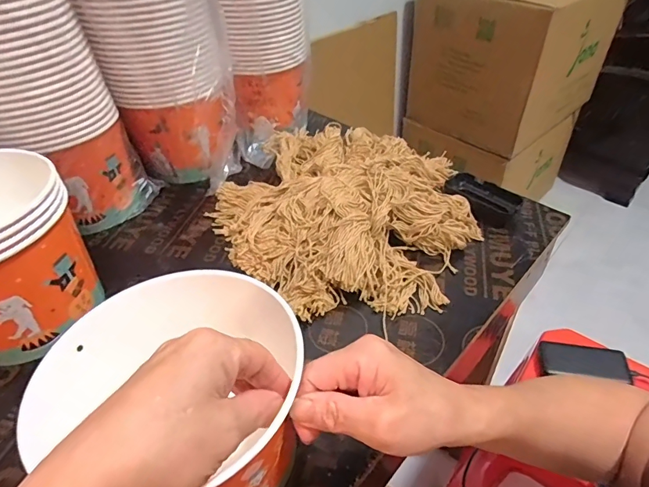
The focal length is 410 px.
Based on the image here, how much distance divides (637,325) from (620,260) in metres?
0.42

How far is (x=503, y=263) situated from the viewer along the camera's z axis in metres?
0.49

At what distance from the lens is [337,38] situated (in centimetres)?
139.5

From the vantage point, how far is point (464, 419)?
254 millimetres

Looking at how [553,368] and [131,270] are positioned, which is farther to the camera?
[553,368]

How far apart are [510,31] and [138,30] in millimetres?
1011

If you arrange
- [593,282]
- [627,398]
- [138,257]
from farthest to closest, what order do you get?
[593,282] → [138,257] → [627,398]

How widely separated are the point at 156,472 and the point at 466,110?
1.37m

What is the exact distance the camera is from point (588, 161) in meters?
1.75

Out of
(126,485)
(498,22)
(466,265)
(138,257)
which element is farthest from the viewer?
(498,22)

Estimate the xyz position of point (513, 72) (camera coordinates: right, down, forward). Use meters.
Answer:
(0.560, -0.505, 1.163)

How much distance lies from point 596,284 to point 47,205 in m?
1.68

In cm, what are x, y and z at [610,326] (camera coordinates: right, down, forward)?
(101.7, 29.5, 136.6)

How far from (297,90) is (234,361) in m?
0.60

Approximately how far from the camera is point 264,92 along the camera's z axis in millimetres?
672

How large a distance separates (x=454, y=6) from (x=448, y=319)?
1.05m

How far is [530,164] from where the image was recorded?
5.381 ft

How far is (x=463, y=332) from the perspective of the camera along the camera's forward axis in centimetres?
43.0

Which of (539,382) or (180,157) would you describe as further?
(180,157)

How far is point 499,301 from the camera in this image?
452mm

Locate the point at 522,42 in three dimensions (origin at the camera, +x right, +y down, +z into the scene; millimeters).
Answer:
(561, -567, 1108)

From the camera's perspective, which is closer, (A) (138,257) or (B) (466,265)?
(B) (466,265)

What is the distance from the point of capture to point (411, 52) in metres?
1.32
